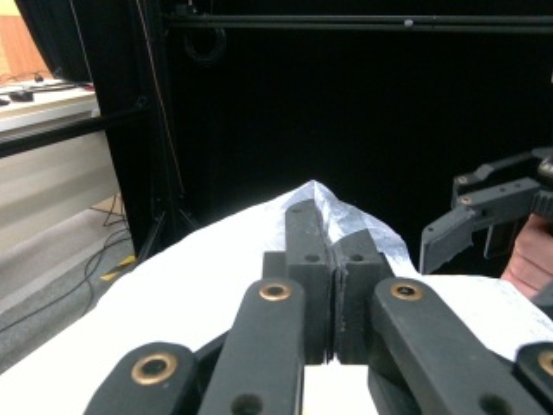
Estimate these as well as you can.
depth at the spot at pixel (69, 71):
207cm
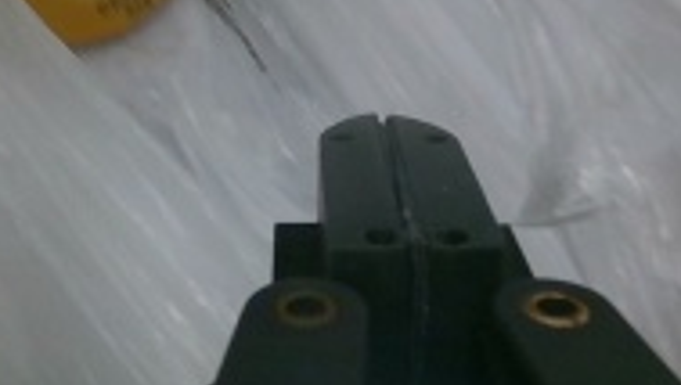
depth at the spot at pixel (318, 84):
19cm
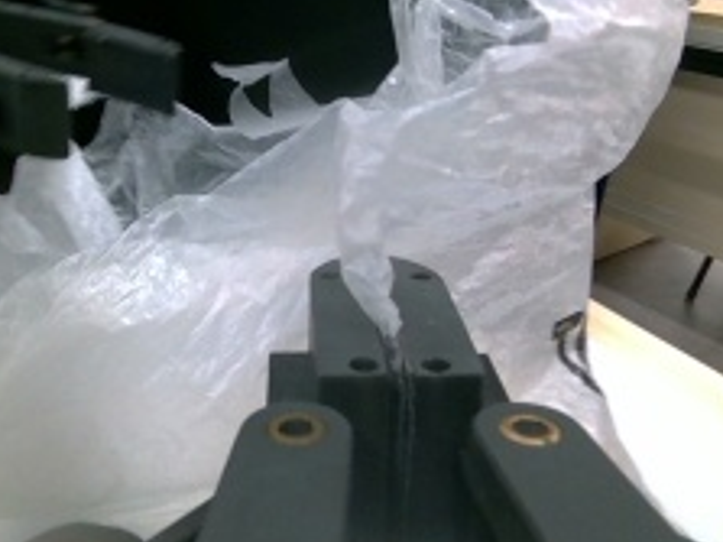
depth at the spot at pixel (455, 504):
8cm
